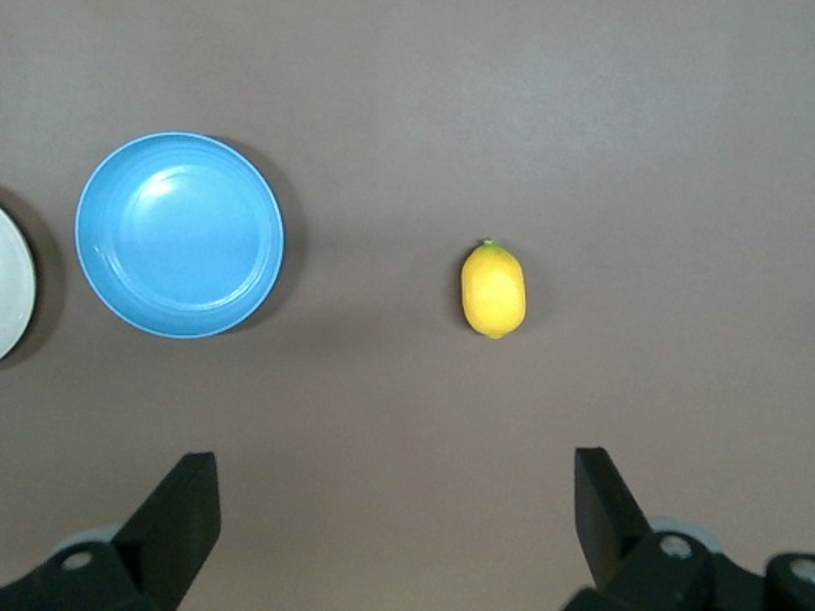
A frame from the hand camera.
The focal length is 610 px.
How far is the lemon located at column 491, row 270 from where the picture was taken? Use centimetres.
55.5 centimetres

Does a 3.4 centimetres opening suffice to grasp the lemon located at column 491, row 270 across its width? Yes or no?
No

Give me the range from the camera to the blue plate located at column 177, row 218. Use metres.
0.597 metres

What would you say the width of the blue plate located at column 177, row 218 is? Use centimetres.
20.0 centimetres

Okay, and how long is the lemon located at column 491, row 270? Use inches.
3.6 inches

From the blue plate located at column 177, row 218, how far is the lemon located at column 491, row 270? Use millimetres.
312 millimetres

